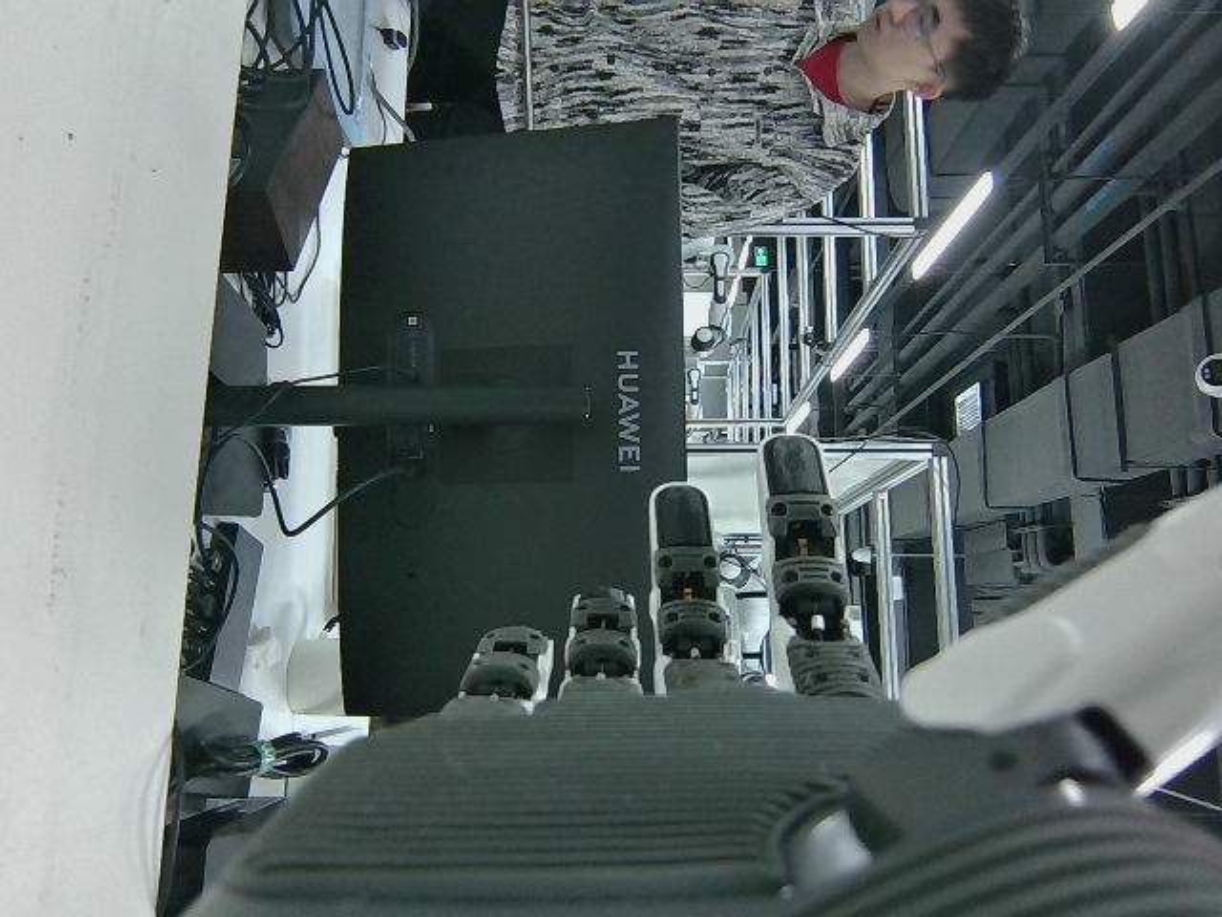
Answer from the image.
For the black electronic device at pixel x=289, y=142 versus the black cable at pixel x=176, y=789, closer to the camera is the black cable.
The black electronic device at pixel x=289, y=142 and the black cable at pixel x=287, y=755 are 517 millimeters apart.
